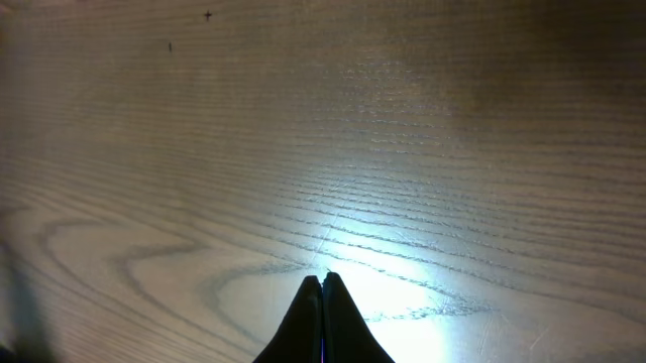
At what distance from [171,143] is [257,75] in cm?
8.9

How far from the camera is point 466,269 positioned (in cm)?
18.1

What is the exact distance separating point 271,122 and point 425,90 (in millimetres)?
95

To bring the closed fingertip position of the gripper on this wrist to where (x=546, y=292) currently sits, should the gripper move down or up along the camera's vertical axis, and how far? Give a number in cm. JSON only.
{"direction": "down", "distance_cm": 2.4}

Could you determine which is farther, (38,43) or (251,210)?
(38,43)

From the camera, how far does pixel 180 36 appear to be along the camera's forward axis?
0.738ft

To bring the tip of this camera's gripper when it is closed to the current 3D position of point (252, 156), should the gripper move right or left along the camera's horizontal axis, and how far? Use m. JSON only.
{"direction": "left", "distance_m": 0.045}

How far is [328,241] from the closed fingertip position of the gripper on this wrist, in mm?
114

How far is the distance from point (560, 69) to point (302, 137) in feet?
0.448

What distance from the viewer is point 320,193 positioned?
20.6cm

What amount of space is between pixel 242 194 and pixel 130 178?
0.108m

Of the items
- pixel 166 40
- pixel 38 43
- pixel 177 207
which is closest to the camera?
pixel 166 40

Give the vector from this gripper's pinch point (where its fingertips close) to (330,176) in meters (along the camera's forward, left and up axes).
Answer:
(0.107, -0.007, 0.037)

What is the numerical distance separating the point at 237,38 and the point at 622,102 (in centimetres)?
20.6

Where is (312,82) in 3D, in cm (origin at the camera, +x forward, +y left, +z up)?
(19.6, 0.5, 5.9)

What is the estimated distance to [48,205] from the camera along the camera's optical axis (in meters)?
0.312

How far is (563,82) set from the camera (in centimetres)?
15.1

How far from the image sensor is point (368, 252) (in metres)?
0.201

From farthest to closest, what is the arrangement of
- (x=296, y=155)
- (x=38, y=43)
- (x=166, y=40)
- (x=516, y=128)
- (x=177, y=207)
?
1. (x=38, y=43)
2. (x=177, y=207)
3. (x=166, y=40)
4. (x=296, y=155)
5. (x=516, y=128)

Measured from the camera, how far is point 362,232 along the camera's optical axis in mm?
200

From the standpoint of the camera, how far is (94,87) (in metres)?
0.263

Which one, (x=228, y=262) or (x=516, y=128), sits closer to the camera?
(x=516, y=128)

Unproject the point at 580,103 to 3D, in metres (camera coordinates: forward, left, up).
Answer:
(0.150, -0.121, 0.036)

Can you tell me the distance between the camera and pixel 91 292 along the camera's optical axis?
31.0 cm

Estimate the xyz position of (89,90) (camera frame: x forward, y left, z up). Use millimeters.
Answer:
(266, 189, 74)

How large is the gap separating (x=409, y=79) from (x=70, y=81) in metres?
0.277

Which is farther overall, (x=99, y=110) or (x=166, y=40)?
(x=99, y=110)
